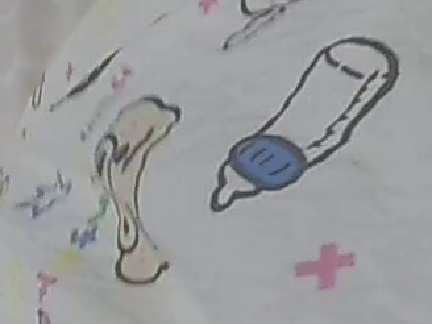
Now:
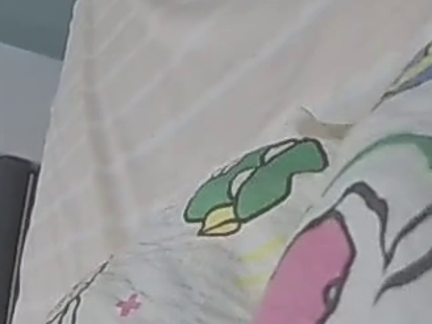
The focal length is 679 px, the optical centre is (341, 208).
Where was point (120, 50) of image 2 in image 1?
out of view
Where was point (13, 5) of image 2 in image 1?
out of view
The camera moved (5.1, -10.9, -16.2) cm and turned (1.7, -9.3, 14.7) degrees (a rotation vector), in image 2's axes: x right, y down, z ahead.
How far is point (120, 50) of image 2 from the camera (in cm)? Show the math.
Same point in image 1: out of view, so can't triangulate
Depth ≈ 85.7 cm
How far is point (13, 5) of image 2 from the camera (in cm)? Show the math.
Same point in image 1: out of view, so can't triangulate
Depth ≈ 231.7 cm
